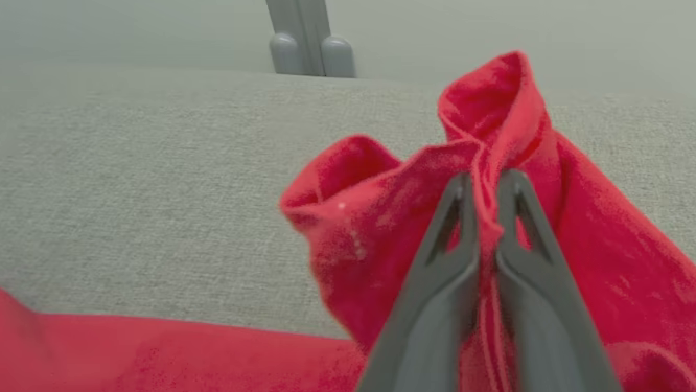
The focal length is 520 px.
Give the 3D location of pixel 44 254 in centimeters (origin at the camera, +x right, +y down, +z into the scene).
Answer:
(-15.0, 2.8, 30.0)

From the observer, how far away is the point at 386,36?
66.4cm

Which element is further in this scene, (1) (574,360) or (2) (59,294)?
(2) (59,294)

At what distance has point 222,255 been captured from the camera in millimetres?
284

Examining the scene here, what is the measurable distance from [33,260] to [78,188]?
5.0cm

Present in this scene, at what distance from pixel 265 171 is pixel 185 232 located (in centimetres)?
5.6

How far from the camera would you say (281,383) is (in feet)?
0.715

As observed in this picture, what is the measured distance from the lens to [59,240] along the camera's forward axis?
0.306 meters

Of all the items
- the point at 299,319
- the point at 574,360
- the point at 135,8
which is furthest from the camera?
the point at 135,8

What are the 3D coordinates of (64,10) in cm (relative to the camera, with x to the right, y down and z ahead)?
(-37.7, -25.2, 76.6)

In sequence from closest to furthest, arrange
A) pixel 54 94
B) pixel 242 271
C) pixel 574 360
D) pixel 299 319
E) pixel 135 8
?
1. pixel 574 360
2. pixel 299 319
3. pixel 242 271
4. pixel 54 94
5. pixel 135 8

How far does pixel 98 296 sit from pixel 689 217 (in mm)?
308

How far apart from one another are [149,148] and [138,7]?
461 mm

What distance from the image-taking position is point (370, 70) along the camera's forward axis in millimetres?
712

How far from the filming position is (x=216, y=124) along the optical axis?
368mm

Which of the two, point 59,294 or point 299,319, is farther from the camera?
point 59,294

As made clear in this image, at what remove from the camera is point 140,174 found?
1.102ft

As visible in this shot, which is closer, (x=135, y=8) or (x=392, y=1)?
(x=392, y=1)

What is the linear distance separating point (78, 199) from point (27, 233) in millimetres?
29

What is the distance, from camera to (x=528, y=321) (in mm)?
68

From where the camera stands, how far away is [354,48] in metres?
0.692

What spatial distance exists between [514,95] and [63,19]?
815 mm

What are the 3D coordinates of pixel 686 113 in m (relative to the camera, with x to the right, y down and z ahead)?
(0.247, -0.059, 0.333)
